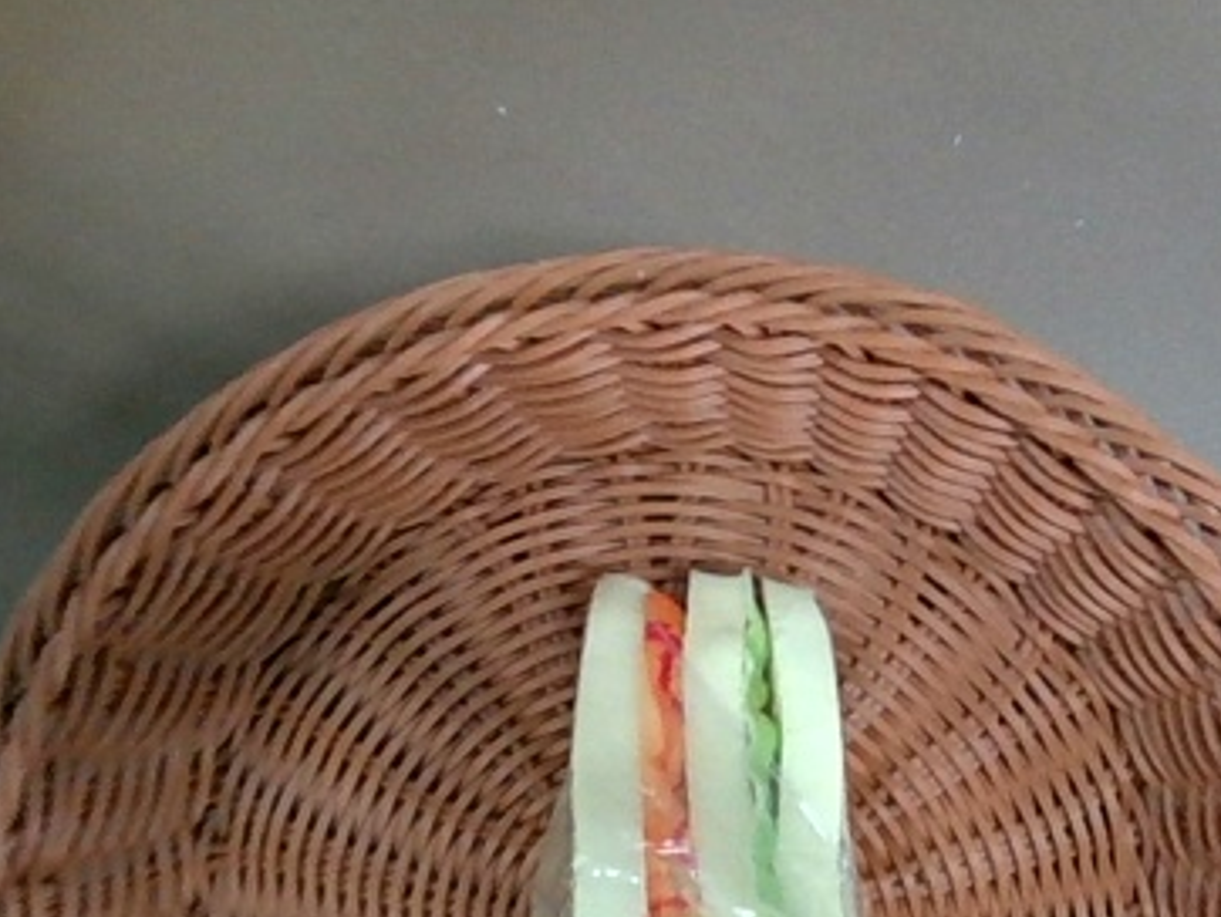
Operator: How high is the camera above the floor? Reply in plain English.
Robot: It's 29.9 centimeters up.
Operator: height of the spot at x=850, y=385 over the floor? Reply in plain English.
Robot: Its height is 4.2 centimeters.
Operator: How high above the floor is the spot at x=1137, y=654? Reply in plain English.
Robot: Its height is 2.8 centimeters.
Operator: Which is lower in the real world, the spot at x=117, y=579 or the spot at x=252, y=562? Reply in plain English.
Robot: It's the spot at x=252, y=562.
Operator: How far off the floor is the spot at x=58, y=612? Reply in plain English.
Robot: It's 5.0 centimeters up.
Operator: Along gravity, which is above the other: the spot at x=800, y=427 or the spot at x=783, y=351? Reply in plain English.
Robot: The spot at x=783, y=351 is higher.
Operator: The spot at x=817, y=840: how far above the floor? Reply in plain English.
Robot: It's 6.5 centimeters up.
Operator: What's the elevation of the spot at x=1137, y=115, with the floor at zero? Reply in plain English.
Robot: It's 0.0 centimeters up.
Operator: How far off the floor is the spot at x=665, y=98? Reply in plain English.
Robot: It's 0.0 centimeters up.
